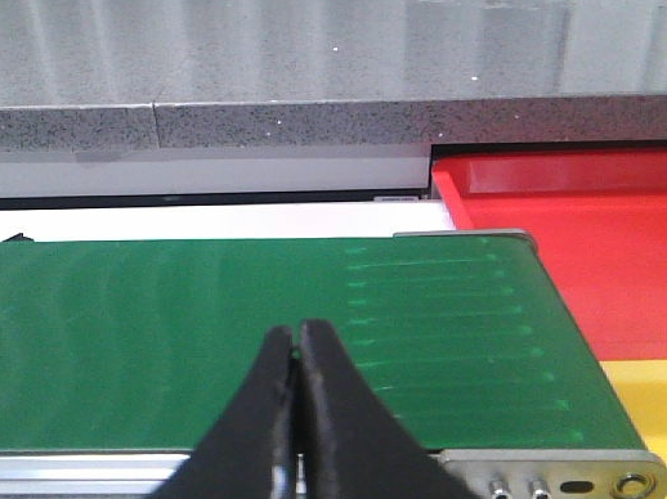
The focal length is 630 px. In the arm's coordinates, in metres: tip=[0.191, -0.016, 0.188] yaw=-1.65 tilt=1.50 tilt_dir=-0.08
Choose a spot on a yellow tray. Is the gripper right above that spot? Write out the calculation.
Yellow tray: at (657, 422)
Where the gripper would land: below the image
Offset right in the image ≈ 0.172 m
Offset up in the image ≈ 0.149 m
Image right, in the arm's axes = (cos(yaw), sin(yaw)) = (cos(-1.65), sin(-1.65)) = (-0.079, -0.997)
Image up, in the arm's axes = (-sin(yaw), cos(yaw)) = (0.997, -0.079)
Move = offset right × image right + offset up × image up = 0.172 × (-0.079, -0.997) + 0.149 × (0.997, -0.079) = (0.135, -0.183) m
Target = tip + move = (0.191, -0.016) + (0.135, -0.183) = (0.326, -0.199) m
Length of the move = √(0.135² + (-0.183)²) = 0.227 m
Lined up (within 0.02 m)? 0.227 ≥ 0.02, so no
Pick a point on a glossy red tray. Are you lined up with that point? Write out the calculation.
Glossy red tray: at (605, 255)
Where the gripper would land: below the image
Offset right in the image ≈ 0.218 m
Offset up in the image ≈ 0.313 m
Image right, in the arm's axes = (cos(yaw), sin(yaw)) = (cos(-1.65), sin(-1.65)) = (-0.079, -0.997)
Image up, in the arm's axes = (-sin(yaw), cos(yaw)) = (0.997, -0.079)
Move = offset right × image right + offset up × image up = 0.218 × (-0.079, -0.997) + 0.313 × (0.997, -0.079) = (0.295, -0.242) m
Target = tip + move = (0.191, -0.016) + (0.295, -0.242) = (0.486, -0.258) m
Length of the move = √(0.295² + (-0.242)²) = 0.382 m
Lined up (within 0.02 m)? 0.382 ≥ 0.02, so no
